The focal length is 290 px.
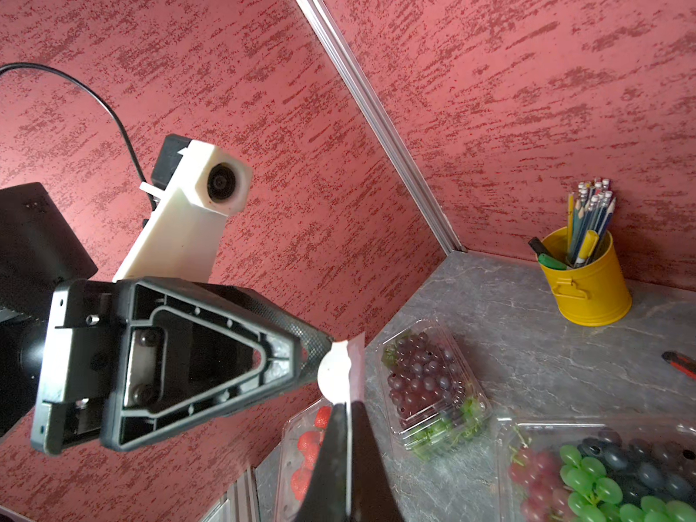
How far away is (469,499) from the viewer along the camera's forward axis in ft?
1.306

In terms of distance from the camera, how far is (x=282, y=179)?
627 millimetres

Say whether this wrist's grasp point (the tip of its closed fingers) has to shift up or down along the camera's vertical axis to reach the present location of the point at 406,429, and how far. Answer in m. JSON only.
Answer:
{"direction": "down", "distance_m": 0.179}

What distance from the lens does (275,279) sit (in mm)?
654

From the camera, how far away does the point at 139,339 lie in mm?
122

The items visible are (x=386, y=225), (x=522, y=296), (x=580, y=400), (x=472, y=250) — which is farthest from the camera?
(x=472, y=250)

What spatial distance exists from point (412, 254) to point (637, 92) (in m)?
0.518

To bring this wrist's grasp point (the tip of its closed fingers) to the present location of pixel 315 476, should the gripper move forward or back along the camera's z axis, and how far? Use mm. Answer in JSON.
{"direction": "back", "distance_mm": 29}

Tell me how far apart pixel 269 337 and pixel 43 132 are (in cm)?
62.3

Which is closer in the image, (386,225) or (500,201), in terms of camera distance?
(500,201)

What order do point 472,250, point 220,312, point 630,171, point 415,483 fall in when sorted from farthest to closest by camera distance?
1. point 472,250
2. point 415,483
3. point 630,171
4. point 220,312

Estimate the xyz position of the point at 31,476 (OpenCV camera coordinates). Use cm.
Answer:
(-58.1, 36.9, 53.3)

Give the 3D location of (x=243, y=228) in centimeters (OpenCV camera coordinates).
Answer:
(-22.0, -6.5, 61.1)

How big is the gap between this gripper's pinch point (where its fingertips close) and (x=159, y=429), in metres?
0.077

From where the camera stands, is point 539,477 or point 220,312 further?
point 539,477

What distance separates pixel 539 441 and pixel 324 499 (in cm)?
39.8

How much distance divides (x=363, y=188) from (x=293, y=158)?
177mm

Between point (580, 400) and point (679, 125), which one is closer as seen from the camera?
point (679, 125)

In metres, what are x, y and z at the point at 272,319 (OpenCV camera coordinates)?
(-0.039, 0.028, 0.151)

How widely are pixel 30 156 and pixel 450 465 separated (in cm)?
79.9

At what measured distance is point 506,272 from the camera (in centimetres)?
63.8

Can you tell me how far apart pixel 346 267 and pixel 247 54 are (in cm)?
46.4

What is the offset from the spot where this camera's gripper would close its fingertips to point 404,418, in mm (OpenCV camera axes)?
(87, 174, 356)

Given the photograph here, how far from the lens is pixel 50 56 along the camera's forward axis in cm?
45.3

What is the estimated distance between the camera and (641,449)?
28.6cm

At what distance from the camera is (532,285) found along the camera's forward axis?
1.876ft

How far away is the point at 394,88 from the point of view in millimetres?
590
